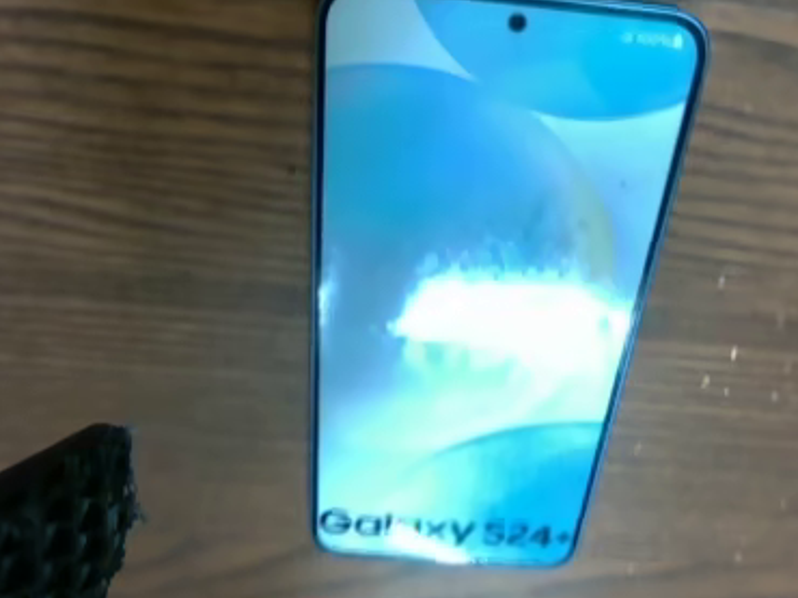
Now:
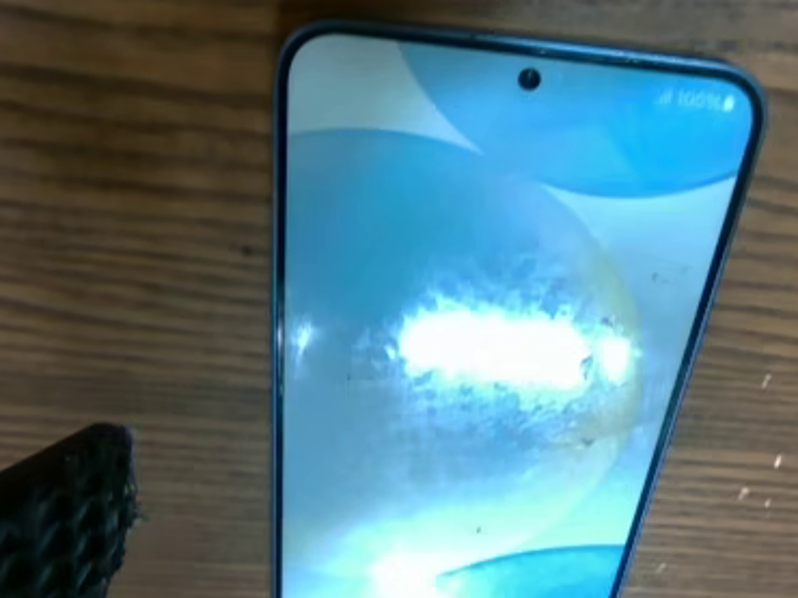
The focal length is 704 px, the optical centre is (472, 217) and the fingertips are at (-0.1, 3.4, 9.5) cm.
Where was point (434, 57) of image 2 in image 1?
[441, 5]
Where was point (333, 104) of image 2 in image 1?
[361, 44]
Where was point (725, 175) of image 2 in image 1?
[676, 101]
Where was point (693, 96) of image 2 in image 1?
[649, 35]
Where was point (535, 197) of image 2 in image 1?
[524, 120]
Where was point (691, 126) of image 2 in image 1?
[647, 60]
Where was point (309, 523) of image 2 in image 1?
[341, 410]
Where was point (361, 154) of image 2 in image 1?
[385, 86]
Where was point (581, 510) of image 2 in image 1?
[564, 394]
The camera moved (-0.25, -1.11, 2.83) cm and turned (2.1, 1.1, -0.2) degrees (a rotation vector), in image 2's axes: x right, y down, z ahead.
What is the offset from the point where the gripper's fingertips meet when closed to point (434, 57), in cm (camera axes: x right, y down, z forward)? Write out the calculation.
Same point in image 1: (441, 5)
Lens distortion: small
Corrected for the turn = (441, 5) rotated by (-2.1, -1.1, 0.2) degrees = (429, 33)
Disparity in y = 33 - 57 = -24 px
Pixels from centre = 33 - 217 = -184 px
Depth = (focal length * move down - pixels from centre * move ahead) / disparity = (704 * (-1.11) - (-184) * 2.83) / (-24) = (-781.44 - (-520.72)) / (-24) = -260.72 / (-24) = 10.9 cm
Right of the camera = (x - centre x) * depth / focal length = (434 - 472) * 10.9 / 704 = -0.6 cm
Down from the camera = (y - centre y) * depth / focal length = (57 - 217) * 10.9 / 704 = -2.5 cm
Offset = (right, down, depth) - fingertips = (-0.6, -2.5, 10.9) - (-0.1, 3.4, 9.5) = (-0.5, -5.9, 1.4) cm
Between the fingers? no
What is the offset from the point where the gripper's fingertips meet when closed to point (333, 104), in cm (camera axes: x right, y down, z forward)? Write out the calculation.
Same point in image 1: (361, 44)
Lens distortion: small
Corrected for the turn = (361, 44) rotated by (-2.1, -1.1, 0.2) degrees = (349, 70)
Disparity in y = 70 - 104 = -34 px
Pixels from centre = 70 - 217 = -147 px
Depth = (focal length * move down - pixels from centre * move ahead) / disparity = (704 * (-1.11) - (-147) * 2.83) / (-34) = (-781.44 - (-416.01)) / (-34) = -365.43 / (-34) = 10.7 cm
Right of the camera = (x - centre x) * depth / focal length = (333 - 472) * 10.7 / 704 = -2.1 cm
Down from the camera = (y - centre y) * depth / focal length = (104 - 217) * 10.7 / 704 = -1.7 cm
Offset = (right, down, depth) - fingertips = (-2.1, -1.7, 10.7) - (-0.1, 3.4, 9.5) = (-2.0, -5.1, 1.2) cm
Between the fingers? no
